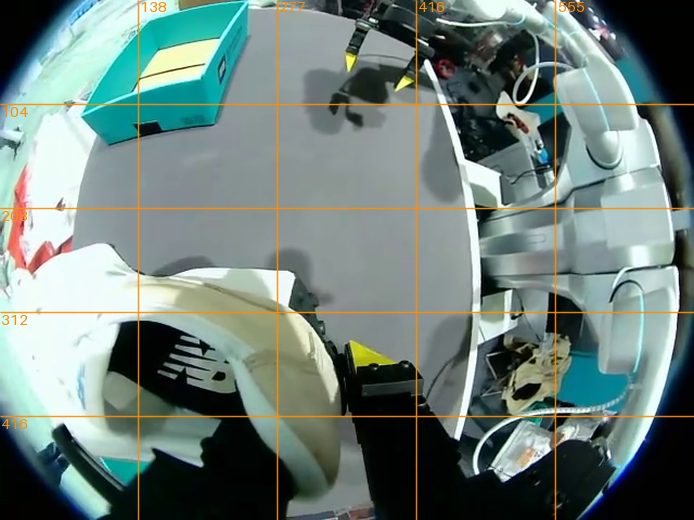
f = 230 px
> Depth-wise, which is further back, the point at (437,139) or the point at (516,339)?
the point at (516,339)
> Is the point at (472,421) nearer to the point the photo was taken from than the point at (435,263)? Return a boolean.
false
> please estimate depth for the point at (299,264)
about 39.5 cm
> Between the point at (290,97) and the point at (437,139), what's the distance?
about 39.4 cm
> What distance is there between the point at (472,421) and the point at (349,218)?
about 219.6 cm
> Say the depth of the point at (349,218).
about 42.8 cm
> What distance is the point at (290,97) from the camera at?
about 40.8 cm
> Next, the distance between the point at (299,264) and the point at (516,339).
about 199.8 cm
